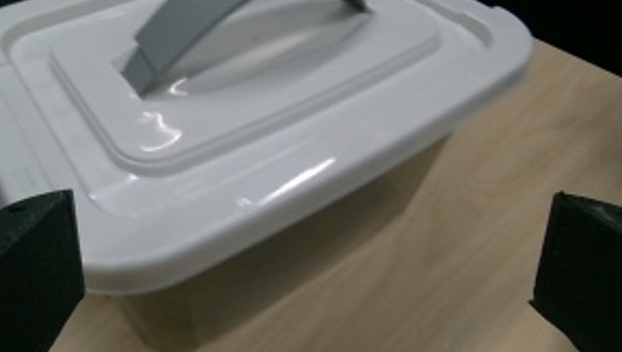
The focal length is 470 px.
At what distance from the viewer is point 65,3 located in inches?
9.69

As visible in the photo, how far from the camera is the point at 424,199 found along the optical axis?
0.34m

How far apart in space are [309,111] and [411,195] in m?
0.16

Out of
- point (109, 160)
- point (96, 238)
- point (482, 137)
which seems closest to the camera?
point (96, 238)

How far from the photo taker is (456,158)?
370mm

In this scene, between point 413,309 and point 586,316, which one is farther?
point 413,309

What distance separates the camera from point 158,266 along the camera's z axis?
154mm

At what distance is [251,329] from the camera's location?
0.26m

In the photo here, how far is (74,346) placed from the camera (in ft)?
0.79

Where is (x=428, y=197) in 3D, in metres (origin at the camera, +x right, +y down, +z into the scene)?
(0.082, 0.015, 0.340)

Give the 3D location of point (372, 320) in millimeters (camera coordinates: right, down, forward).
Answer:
(35, 83, 272)

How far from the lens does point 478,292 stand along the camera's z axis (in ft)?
0.96

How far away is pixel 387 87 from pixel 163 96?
103 mm

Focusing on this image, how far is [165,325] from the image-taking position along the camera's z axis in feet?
0.83

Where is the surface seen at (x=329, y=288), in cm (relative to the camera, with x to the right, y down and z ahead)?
(1.0, 6.7, 28.2)

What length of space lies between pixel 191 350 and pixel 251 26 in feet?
0.57

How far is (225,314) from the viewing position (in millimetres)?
263

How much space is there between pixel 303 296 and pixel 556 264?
203mm

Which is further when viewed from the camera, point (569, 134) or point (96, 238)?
point (569, 134)

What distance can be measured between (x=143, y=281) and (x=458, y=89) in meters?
0.16

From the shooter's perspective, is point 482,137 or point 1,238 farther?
point 482,137

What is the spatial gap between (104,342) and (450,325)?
0.640 feet

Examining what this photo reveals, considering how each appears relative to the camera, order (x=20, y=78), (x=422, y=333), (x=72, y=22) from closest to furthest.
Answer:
(x=20, y=78), (x=72, y=22), (x=422, y=333)
